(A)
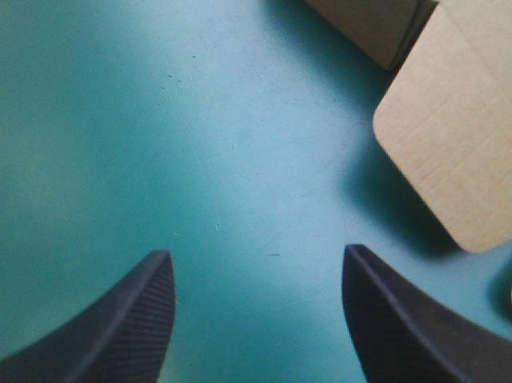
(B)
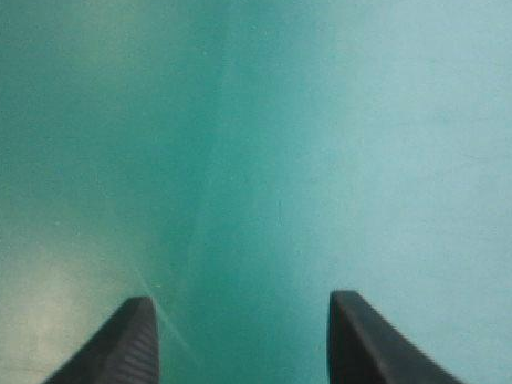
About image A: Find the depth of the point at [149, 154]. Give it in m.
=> approx. 0.343 metres
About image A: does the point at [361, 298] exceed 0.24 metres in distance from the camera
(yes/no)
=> no
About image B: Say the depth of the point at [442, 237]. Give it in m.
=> approx. 0.247 metres
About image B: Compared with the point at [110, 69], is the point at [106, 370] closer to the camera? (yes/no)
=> yes
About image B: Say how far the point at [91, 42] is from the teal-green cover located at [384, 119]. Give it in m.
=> approx. 0.147 metres
